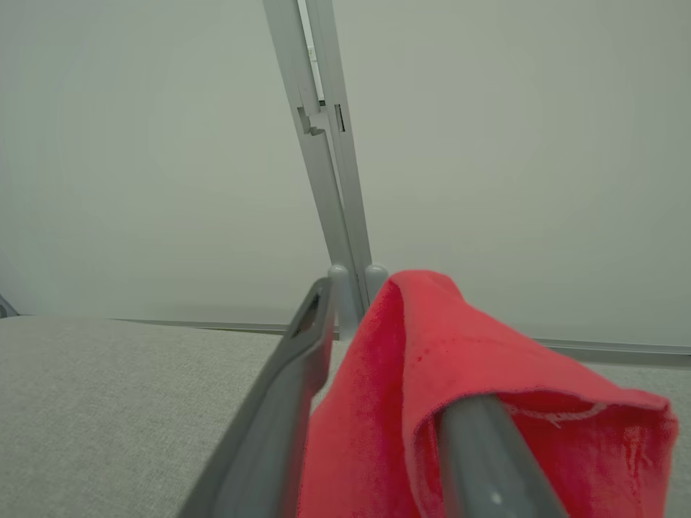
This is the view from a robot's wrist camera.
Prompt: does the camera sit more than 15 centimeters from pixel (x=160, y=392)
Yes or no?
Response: yes

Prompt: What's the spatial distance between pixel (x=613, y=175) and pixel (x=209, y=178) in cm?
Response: 57.3 centimeters

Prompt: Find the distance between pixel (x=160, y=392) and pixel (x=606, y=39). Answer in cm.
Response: 54.5 centimeters

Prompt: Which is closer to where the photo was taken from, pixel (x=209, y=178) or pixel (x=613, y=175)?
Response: pixel (x=613, y=175)

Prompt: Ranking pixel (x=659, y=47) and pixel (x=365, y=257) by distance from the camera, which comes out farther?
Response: pixel (x=365, y=257)

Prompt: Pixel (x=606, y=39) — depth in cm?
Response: 34.4 centimeters

